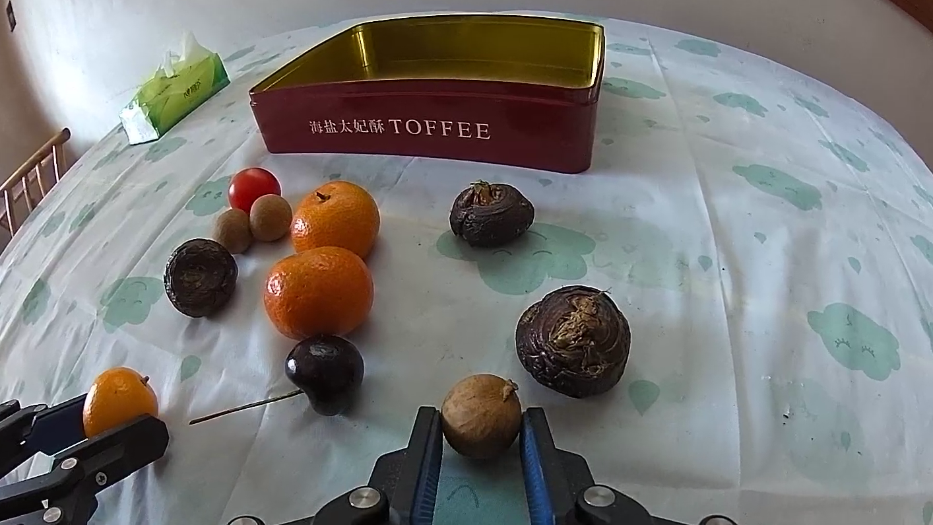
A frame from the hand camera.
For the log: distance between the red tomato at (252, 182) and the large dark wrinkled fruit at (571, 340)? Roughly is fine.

Close to 7in.

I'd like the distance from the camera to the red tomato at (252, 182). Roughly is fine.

8in from the camera.

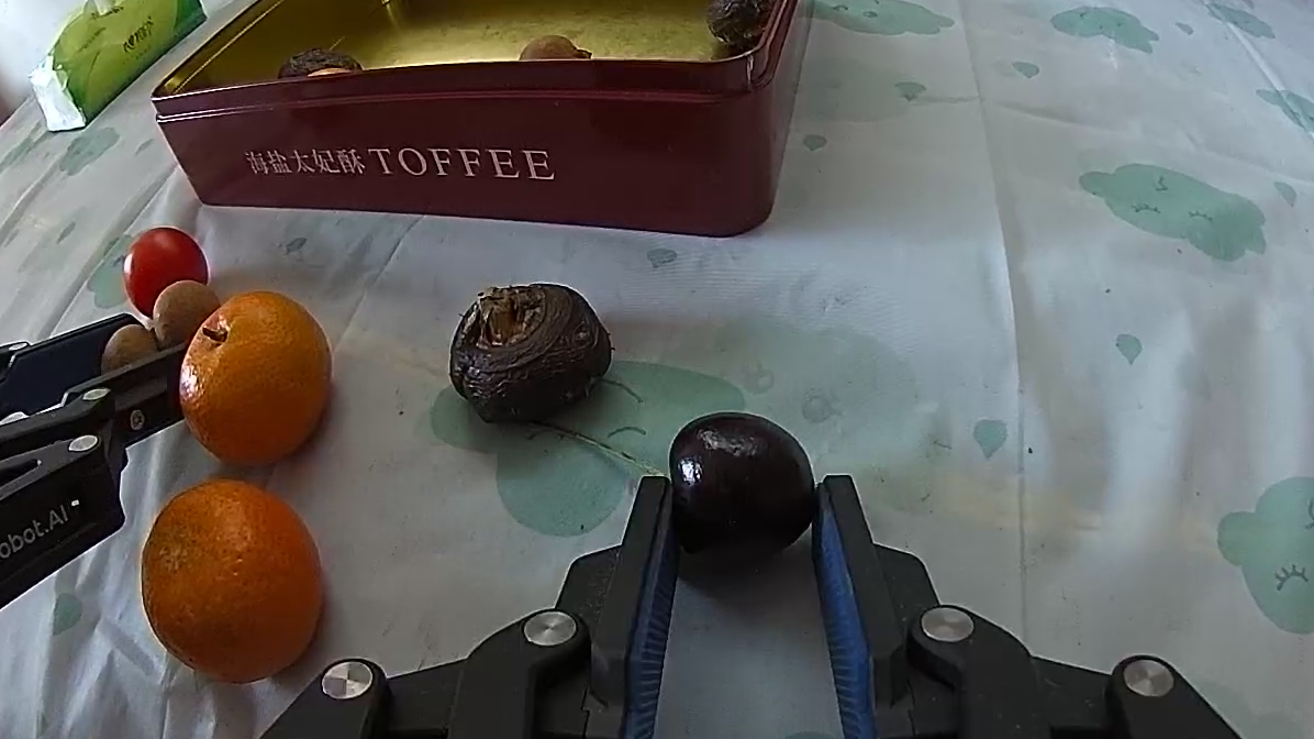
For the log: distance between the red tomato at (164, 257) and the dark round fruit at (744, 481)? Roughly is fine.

Close to 7in.

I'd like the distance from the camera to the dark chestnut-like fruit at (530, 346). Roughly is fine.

5in from the camera.

